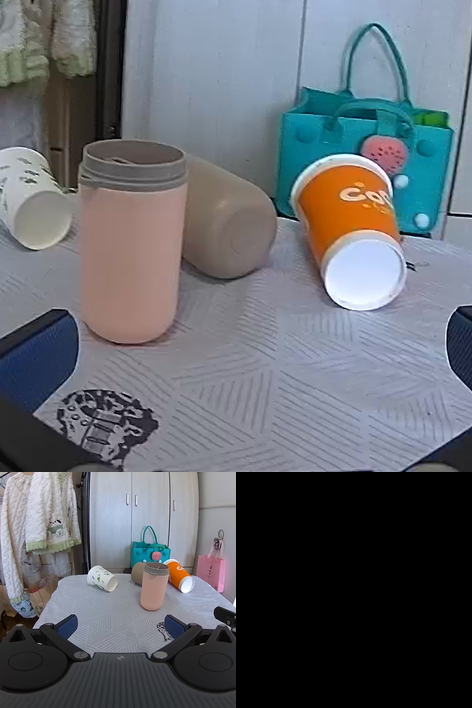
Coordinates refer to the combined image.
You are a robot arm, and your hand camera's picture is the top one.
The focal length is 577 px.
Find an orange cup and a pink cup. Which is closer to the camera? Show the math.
Orange cup: at (351, 229), depth ≈ 40.3 cm
Pink cup: at (133, 241), depth ≈ 30.5 cm
Compare the depths: 30.5 < 40.3
Closer to the camera: pink cup
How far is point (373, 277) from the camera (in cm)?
39.8
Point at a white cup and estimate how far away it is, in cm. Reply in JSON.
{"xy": [23, 196], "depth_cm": 41.9}
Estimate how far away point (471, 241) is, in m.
1.224
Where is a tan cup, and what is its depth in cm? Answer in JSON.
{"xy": [227, 222], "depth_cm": 40.7}
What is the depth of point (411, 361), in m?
0.344
